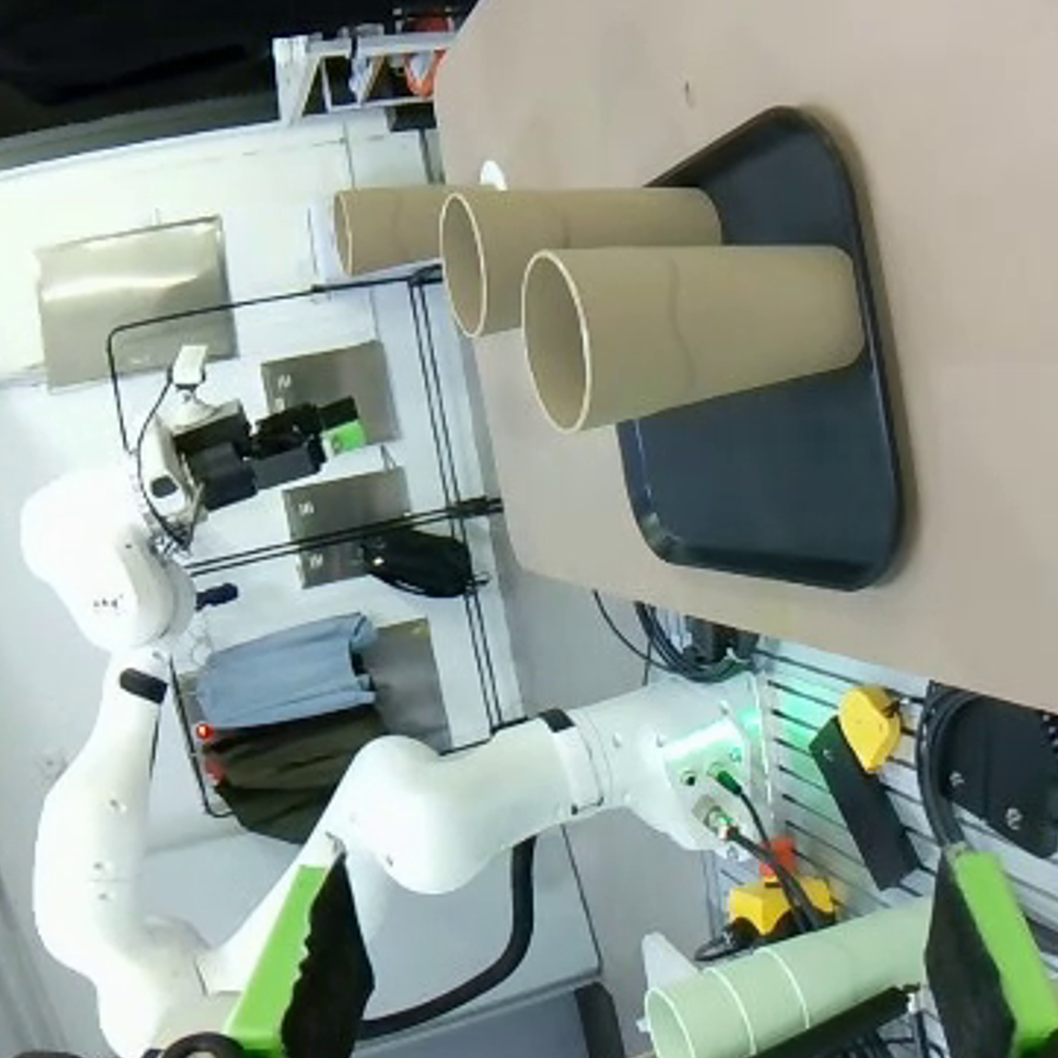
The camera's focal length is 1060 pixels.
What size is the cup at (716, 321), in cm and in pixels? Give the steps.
True size ≈ 16.7 cm
Edges: (525, 346), (857, 304)
Size in pixels = √((857 − 525)² + (346 − 304)²) = 335 px
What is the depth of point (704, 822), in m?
1.047
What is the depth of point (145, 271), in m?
3.923
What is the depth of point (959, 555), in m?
0.497
